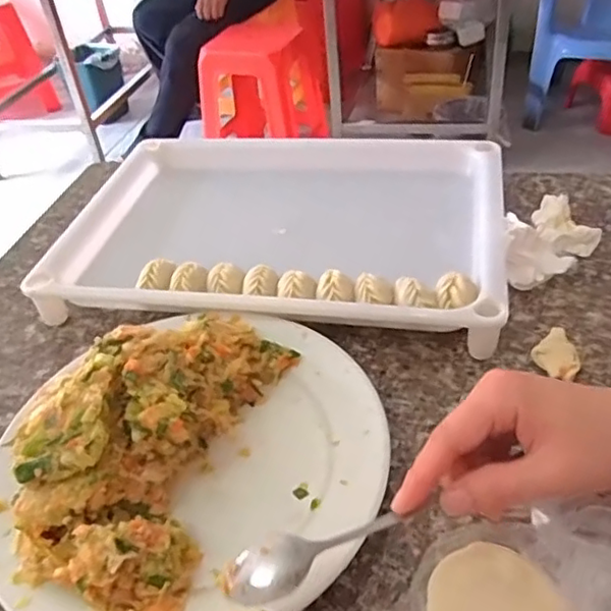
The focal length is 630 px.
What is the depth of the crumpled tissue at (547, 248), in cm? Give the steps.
Edge pixels: (507, 276), (601, 229)
Actual size ~ 8.8 cm
Size in pixels = sqrt((601 - 507)**2 + (276 - 229)**2) = 105 px
Depth = focal length * actual size / size in pixels = 630 * 8.8 / 105 = 52.8 cm
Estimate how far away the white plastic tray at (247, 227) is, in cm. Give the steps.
Edge pixels: (21, 288), (509, 300)
Actual size ~ 44.3 cm
Size in pixels = sqrt((509 - 21)**2 + (300 - 288)**2) = 488 px
Depth = focal length * actual size / size in pixels = 630 * 44.3 / 488 = 57.2 cm
